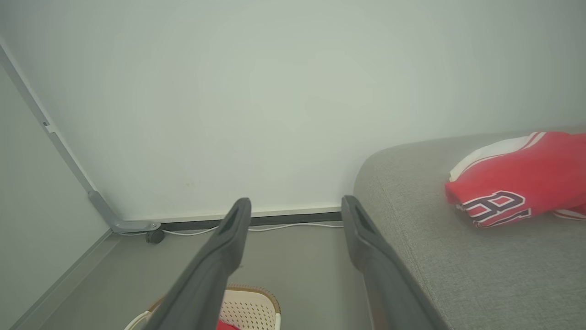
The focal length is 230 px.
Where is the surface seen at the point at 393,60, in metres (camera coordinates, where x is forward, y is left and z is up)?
(0.536, -0.251, 0.254)

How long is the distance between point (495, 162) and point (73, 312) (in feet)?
3.524

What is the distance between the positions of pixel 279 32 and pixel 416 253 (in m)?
0.527

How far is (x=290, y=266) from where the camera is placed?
667mm

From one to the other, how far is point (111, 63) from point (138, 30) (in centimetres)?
12.9

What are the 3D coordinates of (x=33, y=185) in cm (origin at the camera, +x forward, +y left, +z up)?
(63.8, 75.8, -5.8)

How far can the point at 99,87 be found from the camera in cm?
63.7

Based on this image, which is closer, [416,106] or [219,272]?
[219,272]

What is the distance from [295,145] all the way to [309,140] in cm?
4.6

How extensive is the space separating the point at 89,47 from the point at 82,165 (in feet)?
1.387

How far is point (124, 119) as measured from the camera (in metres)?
0.684

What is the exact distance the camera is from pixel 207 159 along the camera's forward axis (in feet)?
2.418

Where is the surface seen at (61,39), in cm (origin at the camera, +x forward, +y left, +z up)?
(57.2, 61.2, 34.1)

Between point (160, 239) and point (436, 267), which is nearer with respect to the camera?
point (436, 267)

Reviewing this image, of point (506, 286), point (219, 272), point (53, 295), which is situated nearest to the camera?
point (219, 272)

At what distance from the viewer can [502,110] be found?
1.855ft

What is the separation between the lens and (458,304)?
0.204 m

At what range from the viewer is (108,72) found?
2.007 feet

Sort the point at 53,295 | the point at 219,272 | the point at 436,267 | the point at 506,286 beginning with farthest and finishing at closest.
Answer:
the point at 53,295, the point at 436,267, the point at 506,286, the point at 219,272

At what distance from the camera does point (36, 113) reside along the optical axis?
25.81 inches

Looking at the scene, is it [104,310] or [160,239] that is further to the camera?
[160,239]

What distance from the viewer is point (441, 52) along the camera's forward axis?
1.683 feet

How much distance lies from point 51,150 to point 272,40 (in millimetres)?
775
